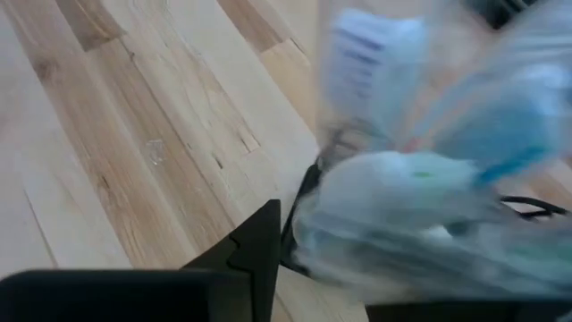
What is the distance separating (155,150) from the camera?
24.0 centimetres

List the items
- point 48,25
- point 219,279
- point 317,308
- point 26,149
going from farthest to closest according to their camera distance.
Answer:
1. point 48,25
2. point 26,149
3. point 317,308
4. point 219,279

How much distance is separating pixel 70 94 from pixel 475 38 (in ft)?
1.277

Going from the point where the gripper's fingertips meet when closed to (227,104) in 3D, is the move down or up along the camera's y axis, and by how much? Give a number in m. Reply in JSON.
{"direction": "up", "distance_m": 0.069}

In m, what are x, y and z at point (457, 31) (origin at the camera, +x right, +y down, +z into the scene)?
(0.175, -0.133, 0.294)

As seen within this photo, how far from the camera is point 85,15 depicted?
0.275m

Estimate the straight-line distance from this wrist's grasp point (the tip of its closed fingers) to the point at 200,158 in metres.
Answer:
0.156

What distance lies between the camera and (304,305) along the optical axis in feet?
0.698

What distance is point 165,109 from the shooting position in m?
0.252

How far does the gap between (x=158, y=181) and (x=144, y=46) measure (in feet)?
0.432

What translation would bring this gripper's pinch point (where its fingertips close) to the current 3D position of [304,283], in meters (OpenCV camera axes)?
(0.003, 0.073, 0.108)

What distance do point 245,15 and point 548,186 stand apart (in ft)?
1.041

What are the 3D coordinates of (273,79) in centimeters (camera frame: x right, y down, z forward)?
(-1.1, -7.6, 26.6)

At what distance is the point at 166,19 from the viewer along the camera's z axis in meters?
0.279

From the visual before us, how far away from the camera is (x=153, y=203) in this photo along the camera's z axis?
0.748 ft

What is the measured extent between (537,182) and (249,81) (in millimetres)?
268

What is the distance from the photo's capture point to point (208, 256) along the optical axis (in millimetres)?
66

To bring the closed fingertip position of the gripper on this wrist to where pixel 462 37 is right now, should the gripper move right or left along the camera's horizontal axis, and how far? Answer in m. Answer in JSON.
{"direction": "right", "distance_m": 0.168}

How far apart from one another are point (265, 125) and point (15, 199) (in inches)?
8.00

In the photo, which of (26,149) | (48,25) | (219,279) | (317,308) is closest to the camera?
(219,279)

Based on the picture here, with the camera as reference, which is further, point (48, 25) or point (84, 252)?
point (48, 25)

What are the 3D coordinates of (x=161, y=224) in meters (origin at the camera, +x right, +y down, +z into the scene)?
(-0.097, 0.048, 0.224)

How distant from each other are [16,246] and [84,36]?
0.617 ft

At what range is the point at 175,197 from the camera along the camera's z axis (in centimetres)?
23.0

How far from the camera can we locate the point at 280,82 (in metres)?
0.265

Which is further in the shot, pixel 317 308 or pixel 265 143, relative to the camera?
pixel 265 143

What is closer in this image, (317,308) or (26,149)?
(317,308)
